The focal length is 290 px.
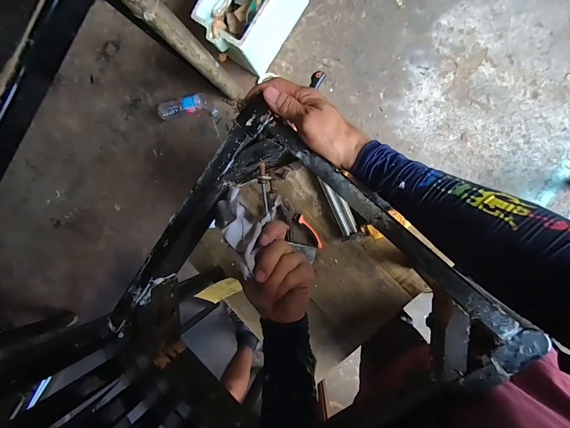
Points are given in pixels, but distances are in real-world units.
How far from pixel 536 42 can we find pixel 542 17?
0.097 m

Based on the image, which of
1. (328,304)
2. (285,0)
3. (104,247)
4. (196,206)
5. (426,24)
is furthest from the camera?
(104,247)

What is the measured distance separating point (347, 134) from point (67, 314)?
171.1cm

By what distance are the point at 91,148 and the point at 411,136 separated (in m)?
1.549

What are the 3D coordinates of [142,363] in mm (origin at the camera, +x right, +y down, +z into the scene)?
(-195, 204, 400)

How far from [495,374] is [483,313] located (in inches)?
2.44

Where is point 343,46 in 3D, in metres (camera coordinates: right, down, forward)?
(0.251, -0.722, 1.259)

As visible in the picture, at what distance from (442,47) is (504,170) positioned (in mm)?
566

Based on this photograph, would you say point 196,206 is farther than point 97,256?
No

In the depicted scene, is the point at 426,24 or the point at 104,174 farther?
the point at 104,174

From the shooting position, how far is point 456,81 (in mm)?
1205

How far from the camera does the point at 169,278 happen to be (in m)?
0.436

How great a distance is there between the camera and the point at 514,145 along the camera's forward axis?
1194 mm

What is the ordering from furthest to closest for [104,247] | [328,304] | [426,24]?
[104,247] → [426,24] → [328,304]

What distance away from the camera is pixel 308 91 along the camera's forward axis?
33.5 centimetres

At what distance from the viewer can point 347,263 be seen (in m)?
0.753

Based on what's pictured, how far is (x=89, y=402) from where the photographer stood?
36.5cm

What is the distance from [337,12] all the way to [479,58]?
61.8 centimetres

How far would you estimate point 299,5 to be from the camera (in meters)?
1.165

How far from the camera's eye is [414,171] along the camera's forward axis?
29.8 cm

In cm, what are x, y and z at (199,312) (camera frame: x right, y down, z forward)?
(-36.2, 41.6, 122.9)

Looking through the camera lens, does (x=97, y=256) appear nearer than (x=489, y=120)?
No

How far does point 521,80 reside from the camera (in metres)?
1.180
